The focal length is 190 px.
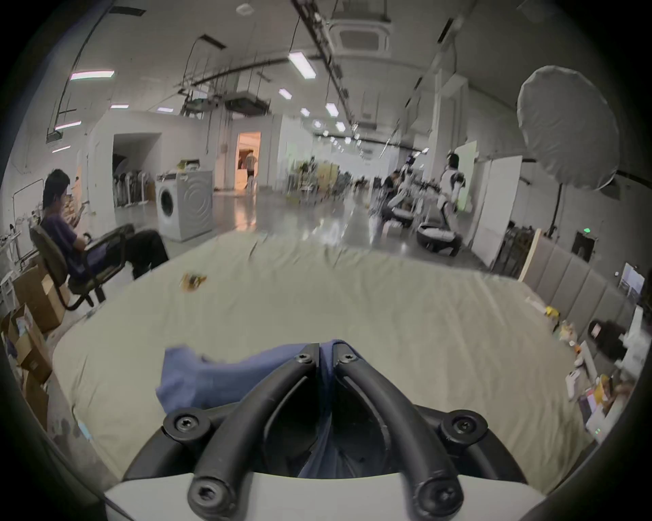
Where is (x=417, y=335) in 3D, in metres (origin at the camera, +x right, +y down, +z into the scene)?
(0.253, 0.206, 0.471)

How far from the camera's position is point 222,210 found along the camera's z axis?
395.6cm

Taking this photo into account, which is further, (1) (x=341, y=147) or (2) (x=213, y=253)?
(1) (x=341, y=147)

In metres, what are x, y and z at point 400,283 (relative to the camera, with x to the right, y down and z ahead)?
(0.296, 0.087, 0.735)

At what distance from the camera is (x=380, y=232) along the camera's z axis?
338.1cm

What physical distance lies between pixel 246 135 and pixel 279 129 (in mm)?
1441

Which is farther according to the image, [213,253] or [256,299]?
[213,253]

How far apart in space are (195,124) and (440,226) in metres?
8.150

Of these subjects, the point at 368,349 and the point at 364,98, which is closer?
the point at 368,349

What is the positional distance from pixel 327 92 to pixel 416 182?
5341 mm

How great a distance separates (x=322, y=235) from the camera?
2954mm

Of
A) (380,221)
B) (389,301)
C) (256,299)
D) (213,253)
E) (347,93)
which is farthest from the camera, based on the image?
(347,93)

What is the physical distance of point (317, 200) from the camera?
569.4cm

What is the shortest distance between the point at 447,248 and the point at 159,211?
411.3 centimetres

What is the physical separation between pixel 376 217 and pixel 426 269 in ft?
12.255

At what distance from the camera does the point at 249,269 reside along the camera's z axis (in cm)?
69.6

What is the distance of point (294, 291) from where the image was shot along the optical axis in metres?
0.604

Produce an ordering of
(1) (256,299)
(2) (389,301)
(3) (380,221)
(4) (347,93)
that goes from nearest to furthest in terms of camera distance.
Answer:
(1) (256,299), (2) (389,301), (3) (380,221), (4) (347,93)

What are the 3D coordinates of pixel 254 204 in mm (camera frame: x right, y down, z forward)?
(-1825, -1462, 4606)

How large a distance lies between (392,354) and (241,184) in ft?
25.022

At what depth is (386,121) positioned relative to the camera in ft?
18.891

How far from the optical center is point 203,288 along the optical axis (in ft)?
1.790

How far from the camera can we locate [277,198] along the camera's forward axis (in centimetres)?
547.1
